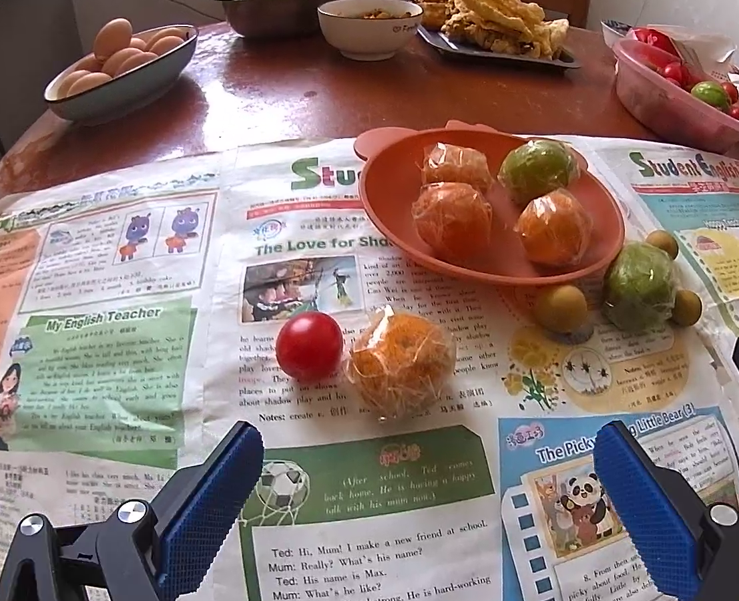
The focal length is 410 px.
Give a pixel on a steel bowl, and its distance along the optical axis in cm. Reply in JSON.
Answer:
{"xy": [282, 0], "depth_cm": 37.4}

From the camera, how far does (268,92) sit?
0.346 meters

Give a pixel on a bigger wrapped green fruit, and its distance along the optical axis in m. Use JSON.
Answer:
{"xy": [639, 288], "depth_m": 0.171}

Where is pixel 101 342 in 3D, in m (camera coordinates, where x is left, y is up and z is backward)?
(0.144, -0.020, -0.184)

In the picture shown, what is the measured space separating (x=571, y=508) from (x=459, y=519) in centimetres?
4.9

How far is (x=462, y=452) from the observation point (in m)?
0.158

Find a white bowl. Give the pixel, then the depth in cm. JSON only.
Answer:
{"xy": [369, 26], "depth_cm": 34.1}

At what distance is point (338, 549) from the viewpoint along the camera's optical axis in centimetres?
13.5

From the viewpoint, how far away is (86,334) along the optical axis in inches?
7.37

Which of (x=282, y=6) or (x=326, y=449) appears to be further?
(x=282, y=6)

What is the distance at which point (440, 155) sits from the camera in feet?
0.725

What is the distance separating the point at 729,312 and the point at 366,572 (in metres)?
0.279

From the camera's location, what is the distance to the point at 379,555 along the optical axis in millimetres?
133

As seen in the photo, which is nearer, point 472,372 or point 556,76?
point 472,372

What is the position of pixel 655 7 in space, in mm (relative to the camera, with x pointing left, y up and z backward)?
(-724, 814, -691)

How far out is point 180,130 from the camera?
308mm

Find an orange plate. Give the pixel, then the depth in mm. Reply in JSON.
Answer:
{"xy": [386, 203], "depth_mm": 221}

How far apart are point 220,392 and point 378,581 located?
0.335 feet

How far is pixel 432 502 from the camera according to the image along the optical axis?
0.146 meters

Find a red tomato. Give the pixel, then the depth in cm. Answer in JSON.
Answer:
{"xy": [310, 346], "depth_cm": 16.3}

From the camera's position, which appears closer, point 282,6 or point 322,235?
point 322,235

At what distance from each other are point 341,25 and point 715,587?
1.496 ft
